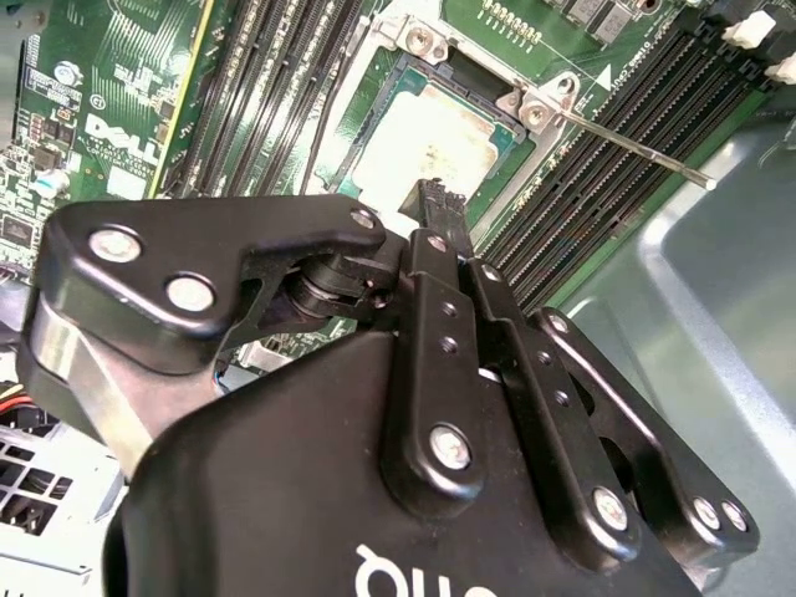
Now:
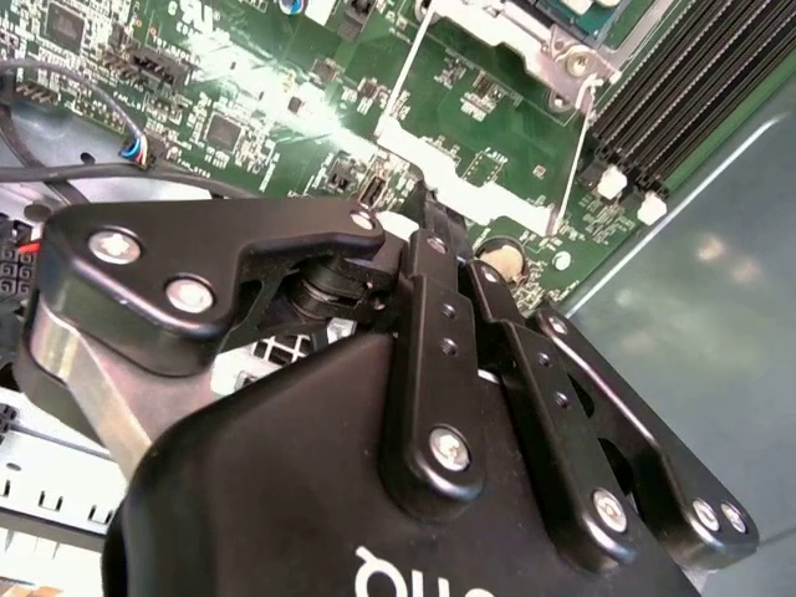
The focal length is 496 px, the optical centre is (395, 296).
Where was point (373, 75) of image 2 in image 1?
hidden
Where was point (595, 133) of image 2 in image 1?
hidden
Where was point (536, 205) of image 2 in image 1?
hidden
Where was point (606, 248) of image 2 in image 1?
hidden
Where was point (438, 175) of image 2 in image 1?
hidden
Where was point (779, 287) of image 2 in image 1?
hidden
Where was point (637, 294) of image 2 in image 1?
hidden
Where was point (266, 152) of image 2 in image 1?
hidden
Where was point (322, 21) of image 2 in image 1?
hidden
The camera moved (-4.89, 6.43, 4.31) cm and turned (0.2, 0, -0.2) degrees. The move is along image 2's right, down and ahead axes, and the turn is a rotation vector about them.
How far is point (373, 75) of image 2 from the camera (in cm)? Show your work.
In image 1: hidden, so can't triangulate
Depth ≈ 17.4 cm
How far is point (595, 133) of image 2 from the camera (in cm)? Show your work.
In image 1: hidden, so can't triangulate
Depth ≈ 18.1 cm
